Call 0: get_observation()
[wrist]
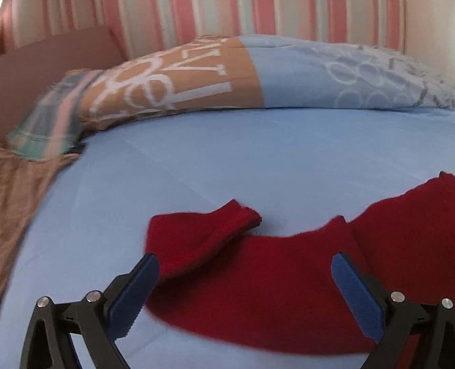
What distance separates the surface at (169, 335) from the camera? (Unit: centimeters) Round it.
16 cm

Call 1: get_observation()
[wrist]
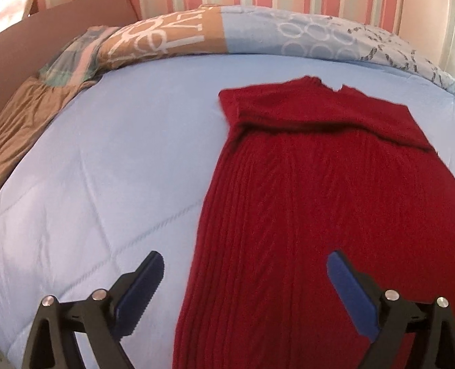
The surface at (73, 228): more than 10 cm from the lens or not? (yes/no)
yes

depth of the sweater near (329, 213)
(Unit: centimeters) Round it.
19 cm

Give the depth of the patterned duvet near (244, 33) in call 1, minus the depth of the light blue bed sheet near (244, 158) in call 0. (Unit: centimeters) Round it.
23 cm

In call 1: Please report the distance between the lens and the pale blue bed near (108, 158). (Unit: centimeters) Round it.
30 cm

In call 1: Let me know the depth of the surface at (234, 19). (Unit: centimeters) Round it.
60 cm

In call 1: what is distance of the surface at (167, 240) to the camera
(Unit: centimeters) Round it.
20 cm

